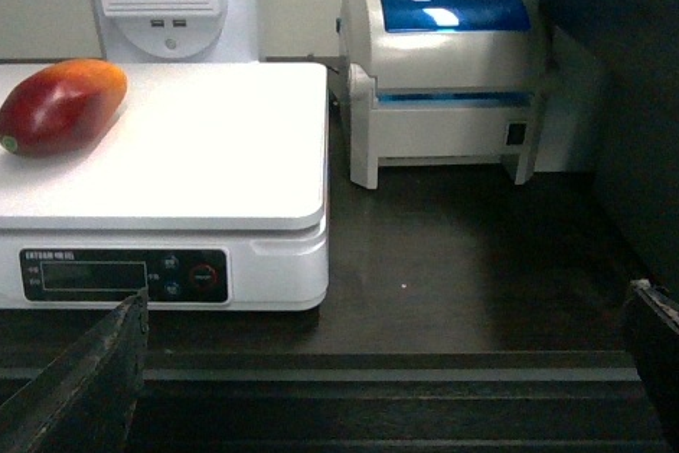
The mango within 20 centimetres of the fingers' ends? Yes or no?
No

